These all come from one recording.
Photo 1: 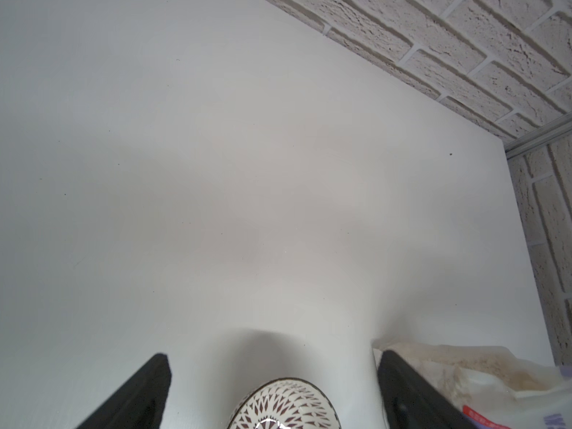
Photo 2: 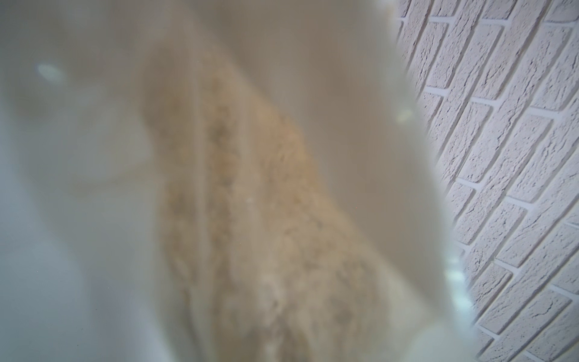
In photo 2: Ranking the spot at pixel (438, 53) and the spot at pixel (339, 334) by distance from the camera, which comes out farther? the spot at pixel (438, 53)
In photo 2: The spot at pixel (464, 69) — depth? 456 millimeters
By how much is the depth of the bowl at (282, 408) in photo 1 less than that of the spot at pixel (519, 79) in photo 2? 196 millimeters
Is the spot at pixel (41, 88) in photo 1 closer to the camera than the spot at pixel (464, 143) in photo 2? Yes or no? yes
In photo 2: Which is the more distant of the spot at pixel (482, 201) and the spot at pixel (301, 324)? the spot at pixel (482, 201)
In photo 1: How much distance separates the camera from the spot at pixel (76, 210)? 231 millimeters
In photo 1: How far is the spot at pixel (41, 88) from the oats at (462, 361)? 505 millimeters
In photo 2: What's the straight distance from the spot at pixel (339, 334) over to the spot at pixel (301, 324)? 39 millimeters
